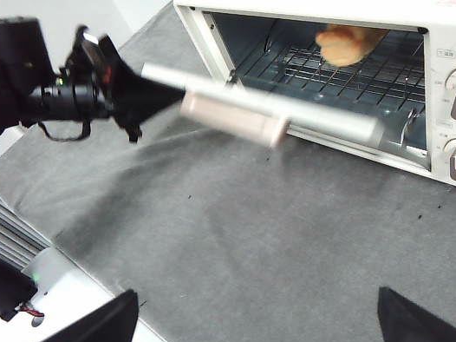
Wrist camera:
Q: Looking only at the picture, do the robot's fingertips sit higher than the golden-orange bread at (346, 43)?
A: No.
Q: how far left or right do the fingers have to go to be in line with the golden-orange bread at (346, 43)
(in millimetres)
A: 86 millimetres to the right.
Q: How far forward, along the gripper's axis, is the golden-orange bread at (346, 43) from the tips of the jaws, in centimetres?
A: About 31 centimetres.
